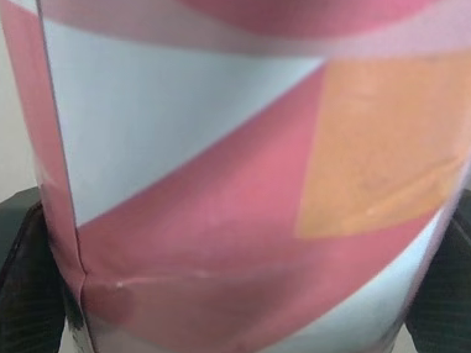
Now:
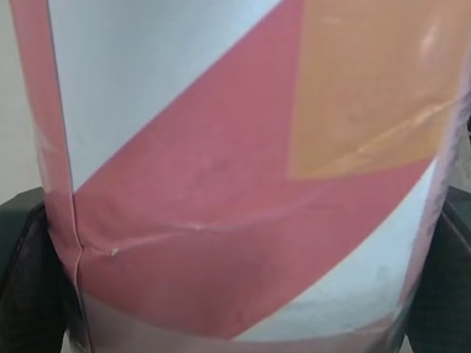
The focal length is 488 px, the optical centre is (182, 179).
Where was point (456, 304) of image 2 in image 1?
on the gripper
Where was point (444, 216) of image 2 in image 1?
on the gripper
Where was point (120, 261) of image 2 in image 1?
moved
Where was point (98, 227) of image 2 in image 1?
moved
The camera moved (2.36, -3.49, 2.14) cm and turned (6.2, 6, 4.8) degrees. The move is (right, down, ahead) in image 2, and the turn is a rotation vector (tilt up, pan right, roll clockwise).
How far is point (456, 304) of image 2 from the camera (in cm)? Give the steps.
Match in image 1: it moves with the camera, so can't triangulate
Estimated depth ≈ 6.5 cm
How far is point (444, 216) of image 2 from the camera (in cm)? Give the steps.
Match in image 1: it moves with the camera, so can't triangulate
Estimated depth ≈ 6.8 cm
